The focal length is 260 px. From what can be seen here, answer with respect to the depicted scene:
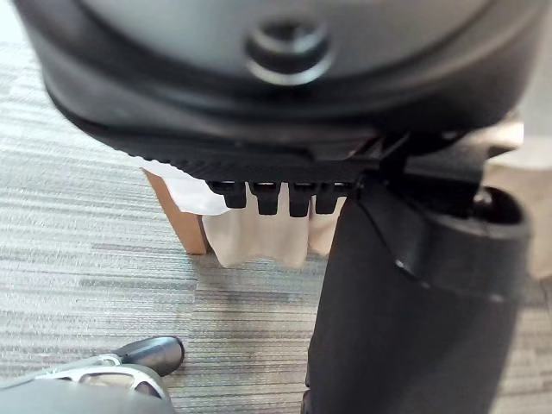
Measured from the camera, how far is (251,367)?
57.8 cm

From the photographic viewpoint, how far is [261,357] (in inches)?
23.12

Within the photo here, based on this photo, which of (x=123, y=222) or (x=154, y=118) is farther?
(x=123, y=222)

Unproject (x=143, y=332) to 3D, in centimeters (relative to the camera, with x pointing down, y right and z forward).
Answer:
(24.0, -30.9, 55.1)

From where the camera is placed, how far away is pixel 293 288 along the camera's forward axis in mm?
639

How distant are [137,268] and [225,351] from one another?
0.271m

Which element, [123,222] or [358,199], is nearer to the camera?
[358,199]

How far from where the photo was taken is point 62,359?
51.1 centimetres

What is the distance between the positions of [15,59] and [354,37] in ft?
3.292

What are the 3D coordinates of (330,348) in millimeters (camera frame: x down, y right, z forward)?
(35, 12, 71)

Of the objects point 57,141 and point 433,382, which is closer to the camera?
point 433,382

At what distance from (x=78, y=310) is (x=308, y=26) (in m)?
0.699

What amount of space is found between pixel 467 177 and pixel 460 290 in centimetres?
2.3

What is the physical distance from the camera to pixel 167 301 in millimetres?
574

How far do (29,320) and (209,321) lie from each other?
35.7 centimetres

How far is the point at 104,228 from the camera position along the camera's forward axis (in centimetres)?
58.4

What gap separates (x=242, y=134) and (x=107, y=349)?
0.664m

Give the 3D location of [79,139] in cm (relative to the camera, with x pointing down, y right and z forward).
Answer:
(-19.9, -50.5, 62.1)

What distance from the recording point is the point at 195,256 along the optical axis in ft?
1.992

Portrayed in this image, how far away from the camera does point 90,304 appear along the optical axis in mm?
544

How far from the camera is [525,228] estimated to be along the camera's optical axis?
0.152 feet
